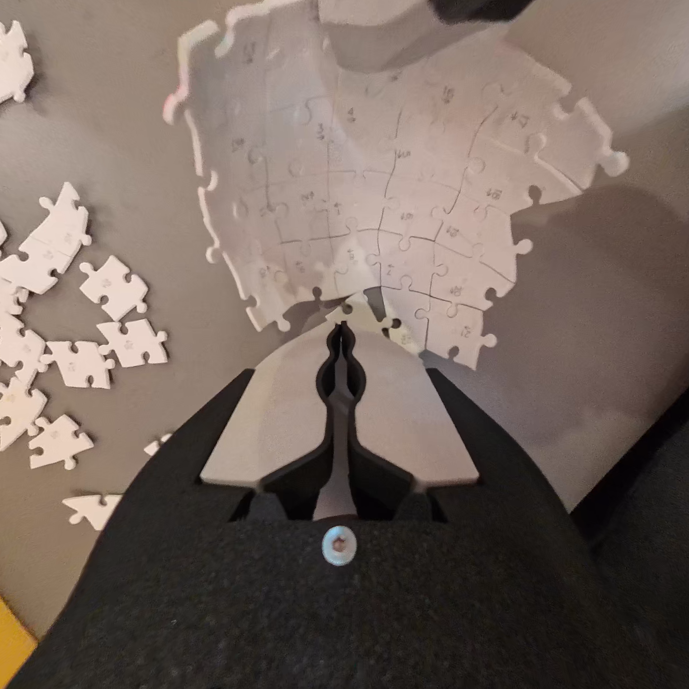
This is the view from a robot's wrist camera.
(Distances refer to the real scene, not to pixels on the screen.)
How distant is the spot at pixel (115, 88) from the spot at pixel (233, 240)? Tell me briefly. Straight line: 13.4 centimetres.
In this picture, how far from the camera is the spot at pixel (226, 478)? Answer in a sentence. It's 6.3 centimetres away.
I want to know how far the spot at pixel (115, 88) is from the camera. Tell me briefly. 15.3 centimetres, roughly.
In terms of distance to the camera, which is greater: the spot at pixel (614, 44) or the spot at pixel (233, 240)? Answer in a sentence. I think the spot at pixel (614, 44).
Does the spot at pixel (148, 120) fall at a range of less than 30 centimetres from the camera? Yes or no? Yes.
